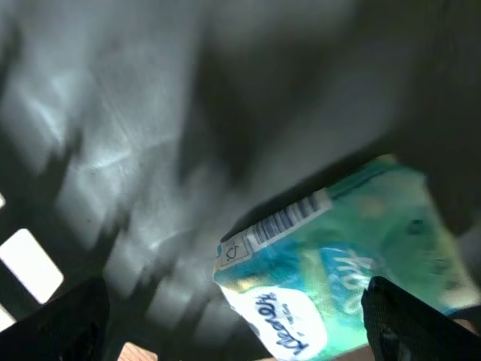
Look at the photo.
Depth-wise, along the approach, the pale green packet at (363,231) lies in front of the fingers by 1.1 centimetres.
Lining the jaws up with the pale green packet requires a translation of 4.1 centimetres right and 1.5 centimetres up.
